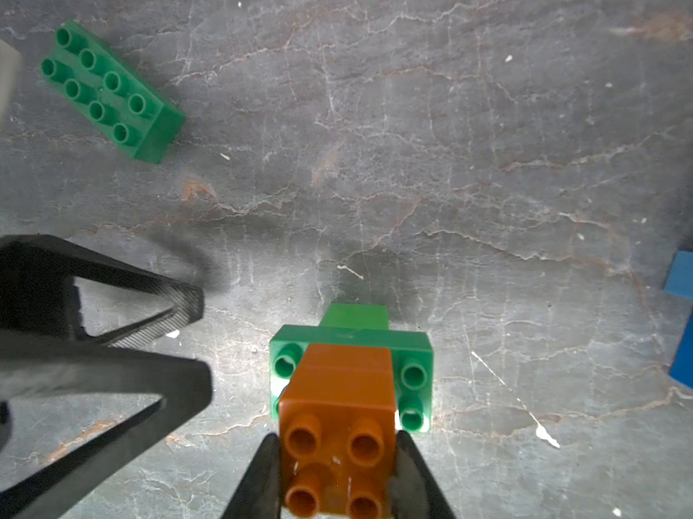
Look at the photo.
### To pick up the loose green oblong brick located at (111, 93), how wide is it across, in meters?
0.031 m

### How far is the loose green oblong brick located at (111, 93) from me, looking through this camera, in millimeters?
158 mm

